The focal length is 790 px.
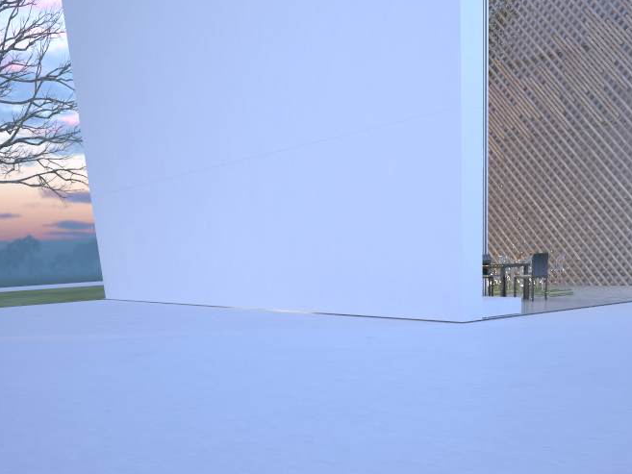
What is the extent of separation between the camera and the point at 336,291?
278 inches

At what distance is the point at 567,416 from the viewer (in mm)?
2478

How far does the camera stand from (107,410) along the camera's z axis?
3081 millimetres

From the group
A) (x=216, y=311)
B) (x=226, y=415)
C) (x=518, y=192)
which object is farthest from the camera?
(x=518, y=192)

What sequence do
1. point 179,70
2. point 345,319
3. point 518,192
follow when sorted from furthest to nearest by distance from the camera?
1. point 518,192
2. point 179,70
3. point 345,319

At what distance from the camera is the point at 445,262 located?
5866 millimetres

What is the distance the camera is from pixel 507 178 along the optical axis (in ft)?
33.7

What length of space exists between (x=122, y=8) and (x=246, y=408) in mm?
8290

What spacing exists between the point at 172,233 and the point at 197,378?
6218 millimetres

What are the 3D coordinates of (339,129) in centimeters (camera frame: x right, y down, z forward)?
(19, -79, 693)

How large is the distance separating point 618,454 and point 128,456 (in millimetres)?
1388

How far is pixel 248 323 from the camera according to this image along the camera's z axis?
6684 millimetres

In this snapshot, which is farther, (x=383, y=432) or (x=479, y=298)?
(x=479, y=298)

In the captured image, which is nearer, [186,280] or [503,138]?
[186,280]

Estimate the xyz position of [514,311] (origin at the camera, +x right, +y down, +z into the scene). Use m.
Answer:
(1.49, 0.53, 6.08)

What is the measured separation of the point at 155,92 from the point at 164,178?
0.87 metres

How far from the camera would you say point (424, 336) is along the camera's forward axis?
5.05 meters

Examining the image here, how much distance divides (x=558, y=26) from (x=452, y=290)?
5.08m

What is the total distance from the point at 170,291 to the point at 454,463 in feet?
27.4

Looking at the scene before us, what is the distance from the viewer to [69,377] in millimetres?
4064

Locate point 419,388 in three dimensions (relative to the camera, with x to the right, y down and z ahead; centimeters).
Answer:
(41, 58, 315)

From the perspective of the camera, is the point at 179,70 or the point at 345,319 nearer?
the point at 345,319

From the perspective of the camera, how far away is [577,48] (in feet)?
31.4
